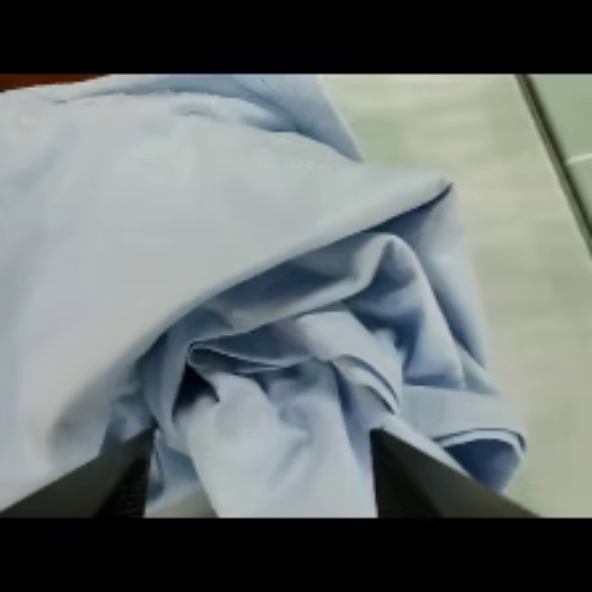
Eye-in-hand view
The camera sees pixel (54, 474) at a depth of 0.26 m.
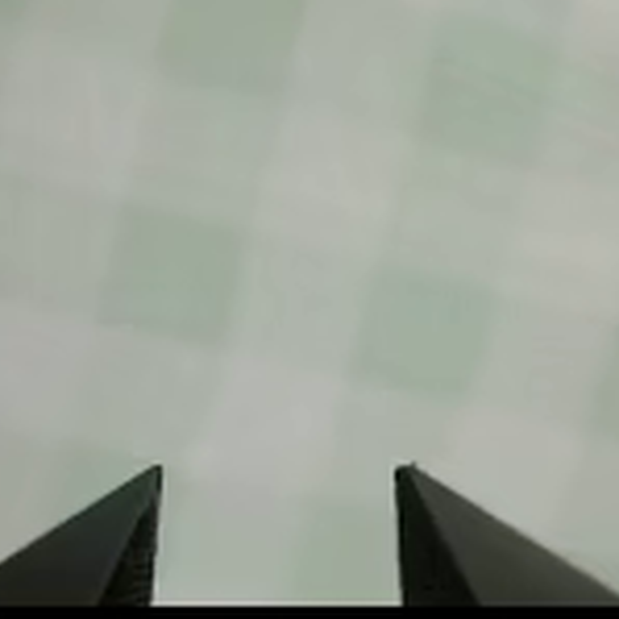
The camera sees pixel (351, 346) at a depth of 0.30 m.
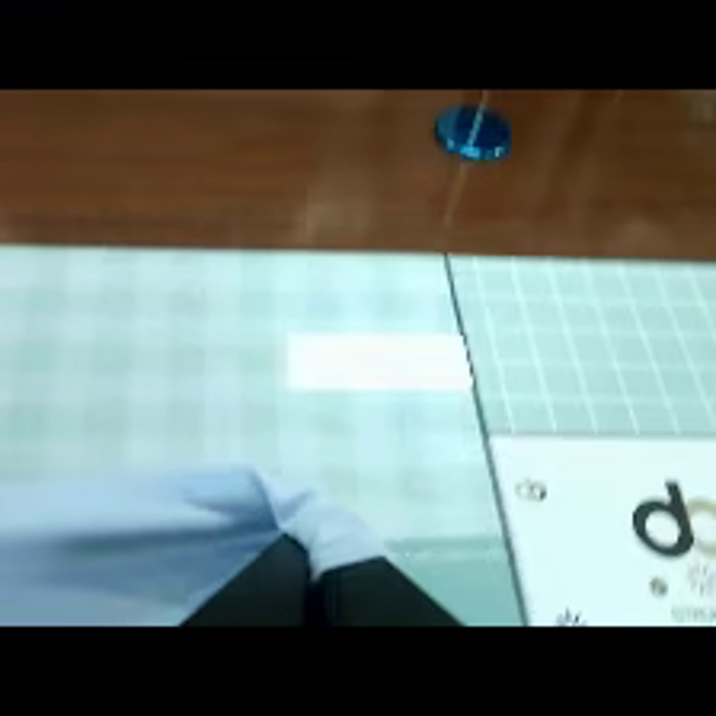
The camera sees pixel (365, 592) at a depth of 0.15 m.
